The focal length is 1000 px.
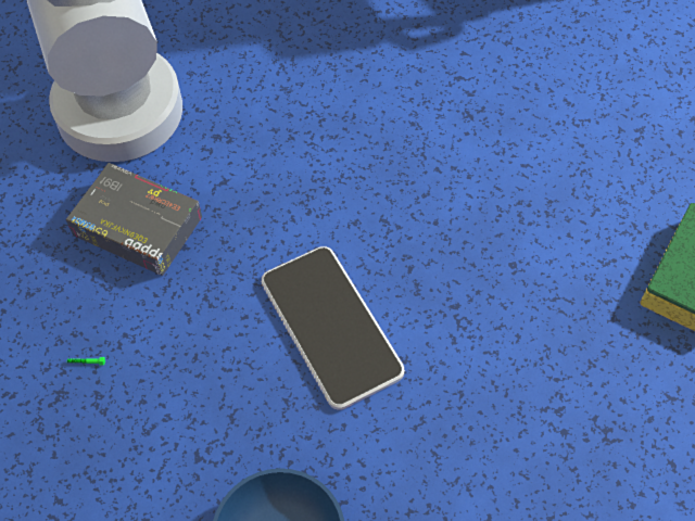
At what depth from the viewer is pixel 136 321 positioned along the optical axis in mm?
846

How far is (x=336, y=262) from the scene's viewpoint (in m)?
0.865

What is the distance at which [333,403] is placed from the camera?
0.800 meters

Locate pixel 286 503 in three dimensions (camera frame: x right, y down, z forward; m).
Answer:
(-0.047, 0.185, 0.762)

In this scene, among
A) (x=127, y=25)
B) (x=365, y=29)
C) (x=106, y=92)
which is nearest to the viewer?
(x=127, y=25)

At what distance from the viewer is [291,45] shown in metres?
1.000

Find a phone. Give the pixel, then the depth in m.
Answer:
[332, 328], 0.833 m

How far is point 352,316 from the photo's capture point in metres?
0.838

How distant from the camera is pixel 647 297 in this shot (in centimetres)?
83.5

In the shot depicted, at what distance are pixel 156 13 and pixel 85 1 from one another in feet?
0.788

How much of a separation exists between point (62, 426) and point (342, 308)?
245mm

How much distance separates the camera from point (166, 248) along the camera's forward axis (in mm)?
852

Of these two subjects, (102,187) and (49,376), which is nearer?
(49,376)

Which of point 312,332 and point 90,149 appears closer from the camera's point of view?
point 312,332

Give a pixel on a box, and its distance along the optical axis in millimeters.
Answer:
(135, 218), 865 millimeters

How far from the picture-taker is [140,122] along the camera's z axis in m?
0.909

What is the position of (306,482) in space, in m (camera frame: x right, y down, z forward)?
(-0.031, 0.167, 0.753)

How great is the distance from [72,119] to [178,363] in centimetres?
25.3
